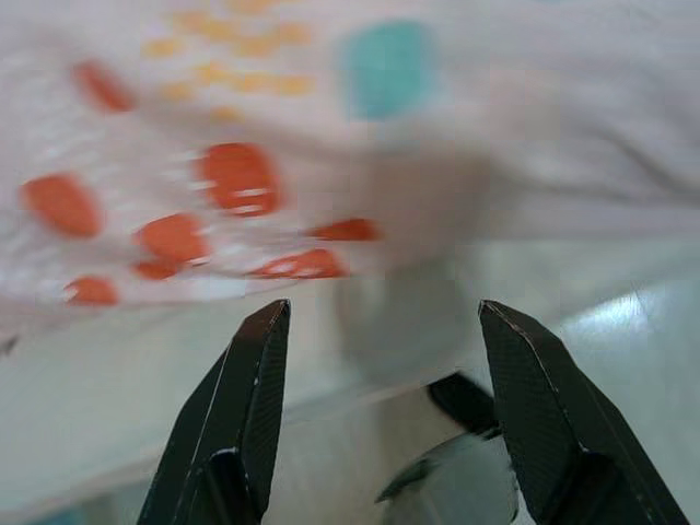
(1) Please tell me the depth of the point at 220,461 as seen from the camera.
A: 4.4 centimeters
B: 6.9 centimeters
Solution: B
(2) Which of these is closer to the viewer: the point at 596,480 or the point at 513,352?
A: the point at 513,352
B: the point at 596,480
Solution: B
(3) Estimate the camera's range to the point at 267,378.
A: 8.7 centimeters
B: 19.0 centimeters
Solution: A
